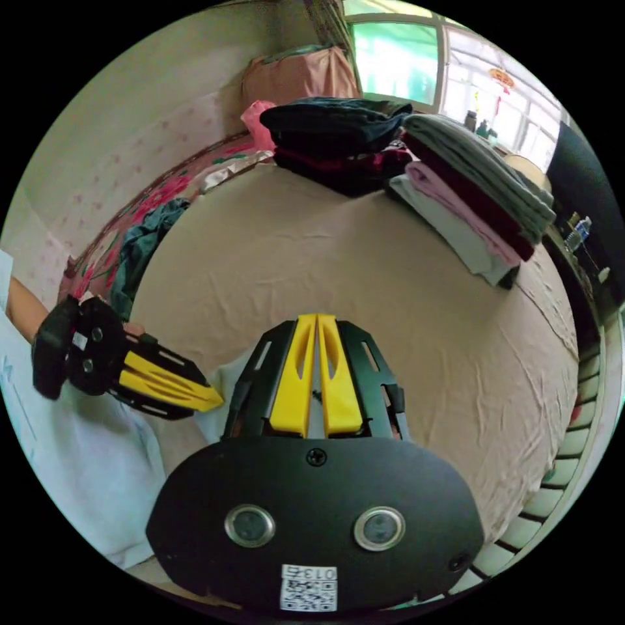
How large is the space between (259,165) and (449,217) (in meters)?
0.66

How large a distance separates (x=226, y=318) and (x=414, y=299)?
0.32 meters

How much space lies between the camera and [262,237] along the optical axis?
0.36 metres

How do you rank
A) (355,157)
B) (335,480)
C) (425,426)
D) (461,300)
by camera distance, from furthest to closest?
(355,157) > (461,300) > (425,426) > (335,480)

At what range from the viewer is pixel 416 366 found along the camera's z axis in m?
0.23

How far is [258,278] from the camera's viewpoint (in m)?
0.31

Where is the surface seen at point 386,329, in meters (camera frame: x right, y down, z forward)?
(0.108, 0.018, 0.256)

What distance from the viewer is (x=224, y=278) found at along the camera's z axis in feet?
1.06

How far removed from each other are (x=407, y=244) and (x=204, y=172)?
1404mm

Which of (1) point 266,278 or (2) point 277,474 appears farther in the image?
(1) point 266,278

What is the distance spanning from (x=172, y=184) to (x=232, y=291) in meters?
1.63

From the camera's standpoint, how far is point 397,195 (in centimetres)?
35.6

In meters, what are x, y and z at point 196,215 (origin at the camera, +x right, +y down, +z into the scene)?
(-0.362, -0.314, 0.442)

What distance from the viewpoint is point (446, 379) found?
21.7cm

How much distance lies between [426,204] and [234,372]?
492mm

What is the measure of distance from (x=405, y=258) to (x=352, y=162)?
27.1 centimetres

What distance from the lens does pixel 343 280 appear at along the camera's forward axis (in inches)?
11.63

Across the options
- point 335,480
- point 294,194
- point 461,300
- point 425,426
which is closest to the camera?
point 335,480

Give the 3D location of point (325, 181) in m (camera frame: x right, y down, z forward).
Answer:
(0.033, -0.363, 0.407)

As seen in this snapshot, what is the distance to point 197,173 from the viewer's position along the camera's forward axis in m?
0.95

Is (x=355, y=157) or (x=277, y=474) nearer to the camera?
(x=277, y=474)

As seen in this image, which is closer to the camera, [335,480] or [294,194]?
[335,480]

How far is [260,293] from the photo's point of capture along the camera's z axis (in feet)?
0.98
